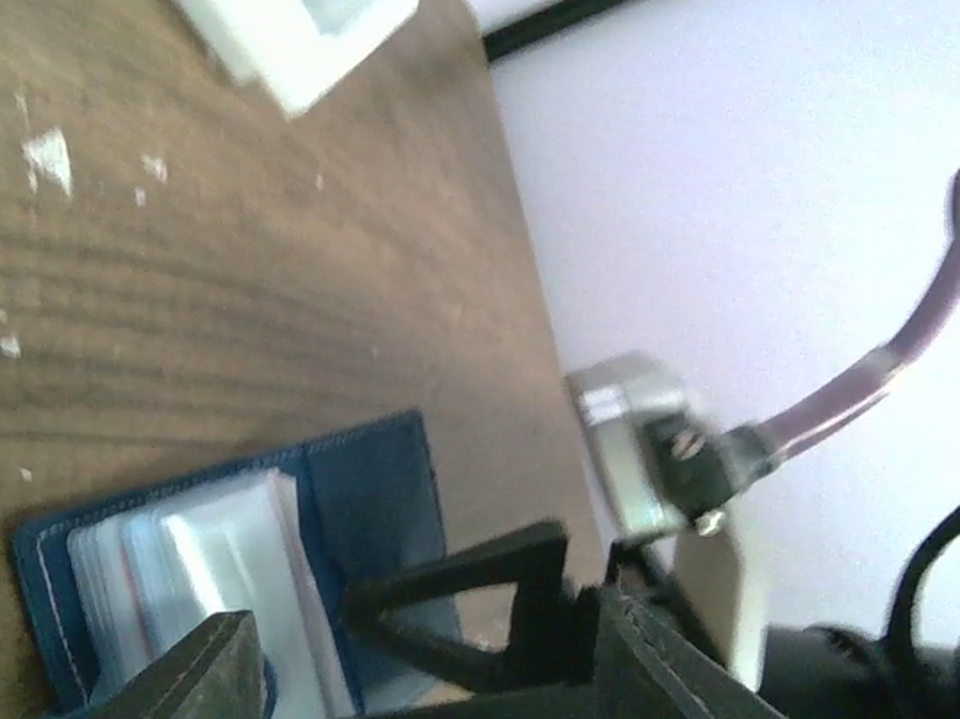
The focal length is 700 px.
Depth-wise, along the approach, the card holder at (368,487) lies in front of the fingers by 16 cm.
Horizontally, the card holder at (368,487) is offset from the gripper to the left.
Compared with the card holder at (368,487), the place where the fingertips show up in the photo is lower.
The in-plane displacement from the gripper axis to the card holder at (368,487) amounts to 2 cm to the left and 7 cm down.
